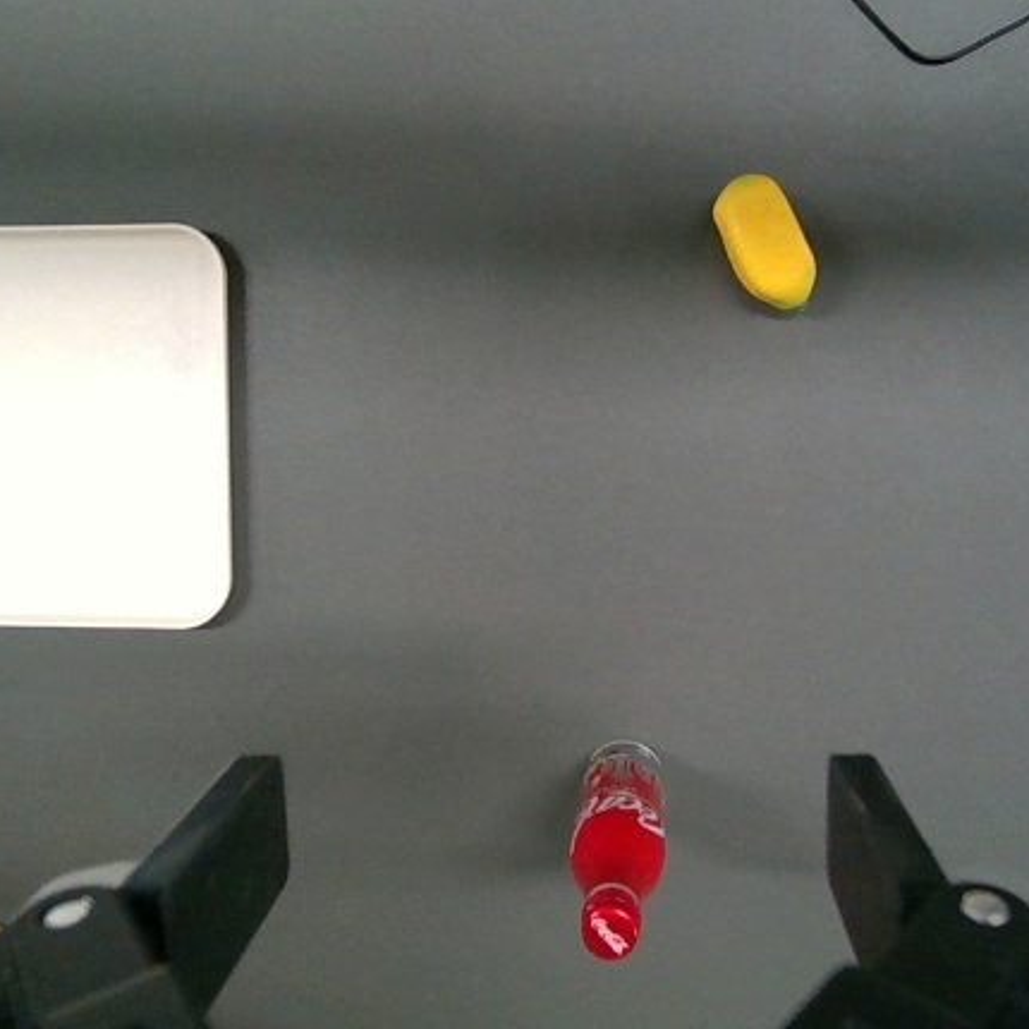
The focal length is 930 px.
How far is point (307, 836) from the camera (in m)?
0.623
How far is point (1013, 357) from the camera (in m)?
0.585
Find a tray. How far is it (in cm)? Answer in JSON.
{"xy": [22, 427], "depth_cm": 61.9}
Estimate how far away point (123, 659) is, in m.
0.623
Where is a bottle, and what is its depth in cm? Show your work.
Position in the image: (618, 850)
Opposite edges: (570, 851), (666, 851)
Size in the image = 666 - 570 = 96 px
Actual size ≈ 5.1 cm
Distance from the camera = focal length * actual size / size in the image = 930 * 5.1 / 96 = 49.4 cm
